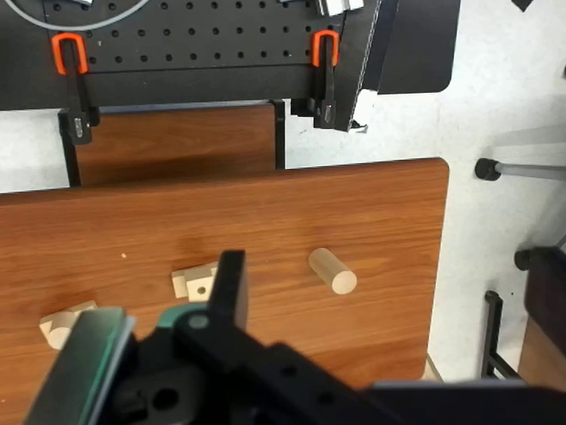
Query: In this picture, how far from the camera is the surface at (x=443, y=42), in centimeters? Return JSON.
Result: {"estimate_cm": 58.4}
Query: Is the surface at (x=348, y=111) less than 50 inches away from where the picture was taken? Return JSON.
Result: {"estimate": true}
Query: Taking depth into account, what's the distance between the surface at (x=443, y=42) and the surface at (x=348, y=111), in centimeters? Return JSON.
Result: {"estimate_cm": 13.7}
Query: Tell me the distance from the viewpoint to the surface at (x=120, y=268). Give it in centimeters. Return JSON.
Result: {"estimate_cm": 59.8}
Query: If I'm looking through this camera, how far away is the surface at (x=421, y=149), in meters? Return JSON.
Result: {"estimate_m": 1.507}
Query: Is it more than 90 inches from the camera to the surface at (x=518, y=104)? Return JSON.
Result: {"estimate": false}
